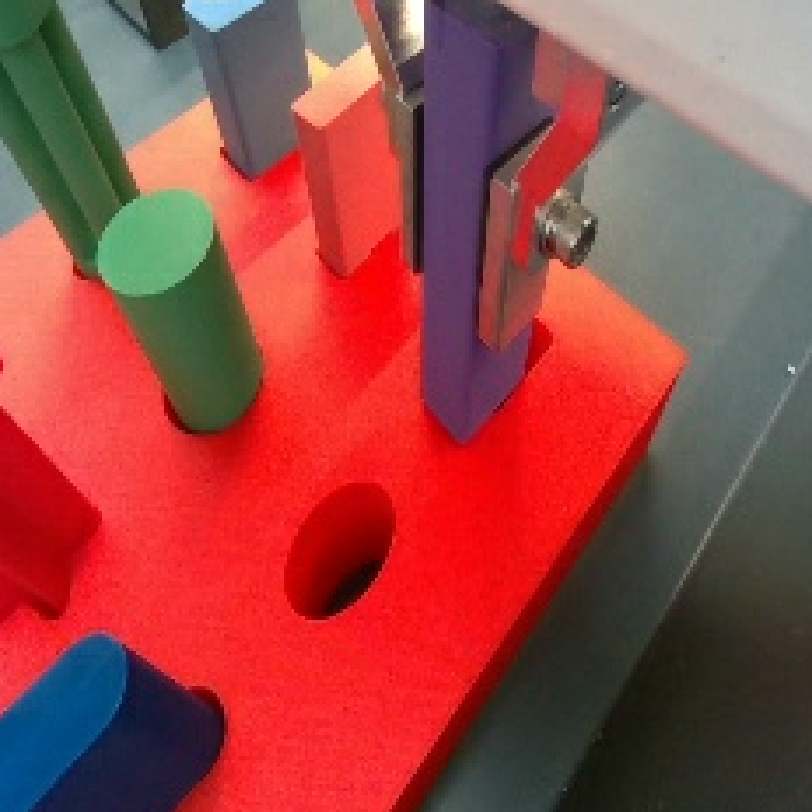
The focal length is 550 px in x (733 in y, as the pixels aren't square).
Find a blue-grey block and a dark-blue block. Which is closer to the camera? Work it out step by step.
Blue-grey block: at (250, 43), depth: about 21.0 cm
Dark-blue block: at (103, 740), depth: about 9.9 cm
Depths: 9.9 < 21.0
Answer: dark-blue block
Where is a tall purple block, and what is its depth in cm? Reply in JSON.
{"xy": [481, 99], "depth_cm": 10.8}
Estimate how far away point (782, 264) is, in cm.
27.8
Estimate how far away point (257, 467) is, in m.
0.177
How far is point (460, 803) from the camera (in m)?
0.177
